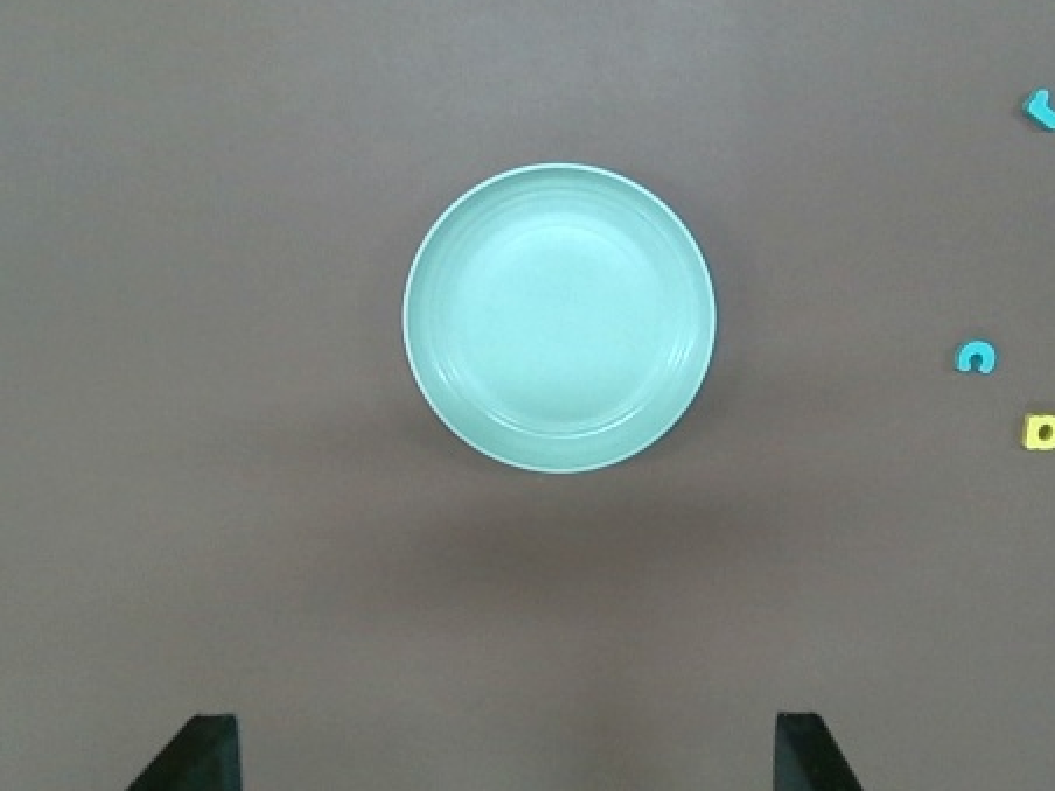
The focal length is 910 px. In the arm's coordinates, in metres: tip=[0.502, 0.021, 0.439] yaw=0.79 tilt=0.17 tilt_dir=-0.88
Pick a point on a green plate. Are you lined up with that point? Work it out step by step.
Green plate: pixel (556, 316)
Going straight down, the gripper lands at: (562, 317)
Offset right in the image ≈ -0.004 m
Offset up in the image ≈ 0.001 m
Image right, in the arm's axes = (cos(yaw), sin(yaw)) = (cos(0.79), sin(0.79)) = (0.704, 0.710)
Image up, in the arm's axes = (-sin(yaw), cos(yaw)) = (-0.710, 0.704)
Move = offset right * image right + offset up * image up = -0.004 * (0.704, 0.710) + 0.001 * (-0.710, 0.704) = (-0.004, -0.002) m
Goal = tip + move = (0.502, 0.021) + (-0.004, -0.002) = (0.498, 0.019) m
Distance to move = sqrt((-0.004)^2 + (-0.002)^2) = 0.004 m
Lined up (within 0.02 m)? 0.004 < 0.02, so yes
